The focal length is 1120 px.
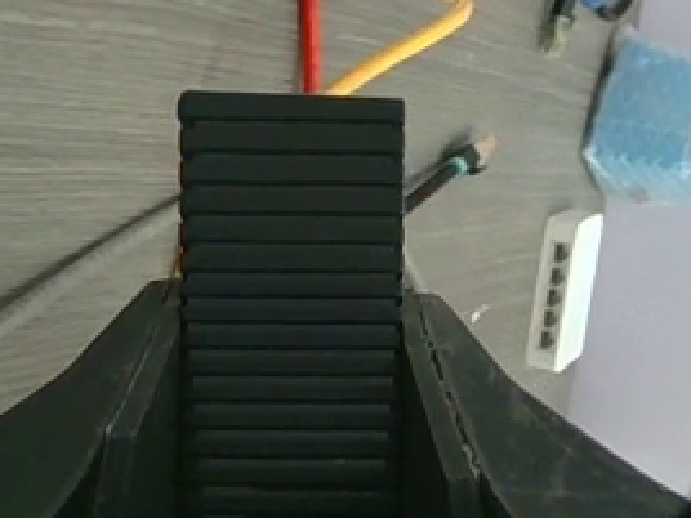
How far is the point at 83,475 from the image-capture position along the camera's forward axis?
3.16 inches

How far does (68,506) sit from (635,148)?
75.2 centimetres

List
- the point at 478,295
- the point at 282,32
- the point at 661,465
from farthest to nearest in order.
the point at 661,465
the point at 478,295
the point at 282,32

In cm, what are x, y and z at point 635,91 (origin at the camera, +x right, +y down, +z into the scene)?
(20.5, -12.0, 78.9)

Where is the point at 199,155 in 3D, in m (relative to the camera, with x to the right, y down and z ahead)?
(-0.017, -0.012, 0.129)

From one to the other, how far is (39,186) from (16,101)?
0.03m

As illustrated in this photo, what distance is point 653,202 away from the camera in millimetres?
836

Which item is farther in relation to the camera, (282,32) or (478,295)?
(478,295)

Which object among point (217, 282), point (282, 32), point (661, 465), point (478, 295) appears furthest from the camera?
point (661, 465)

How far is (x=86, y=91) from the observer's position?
0.30 metres

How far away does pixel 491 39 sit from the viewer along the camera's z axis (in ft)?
1.90

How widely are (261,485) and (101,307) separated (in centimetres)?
20.8

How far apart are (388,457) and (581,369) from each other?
2.794ft

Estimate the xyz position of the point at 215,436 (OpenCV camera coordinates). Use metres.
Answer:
(-0.015, 0.020, 0.126)

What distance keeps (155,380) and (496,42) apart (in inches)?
19.92

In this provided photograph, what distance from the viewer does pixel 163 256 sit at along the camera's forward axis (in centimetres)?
34.9

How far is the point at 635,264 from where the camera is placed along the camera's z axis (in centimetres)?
92.8

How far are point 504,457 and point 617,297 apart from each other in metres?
0.88

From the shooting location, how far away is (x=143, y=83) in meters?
0.32

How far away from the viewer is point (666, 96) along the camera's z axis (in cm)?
78.5

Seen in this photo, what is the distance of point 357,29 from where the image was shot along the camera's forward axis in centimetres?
43.6

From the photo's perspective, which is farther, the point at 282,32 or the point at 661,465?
the point at 661,465
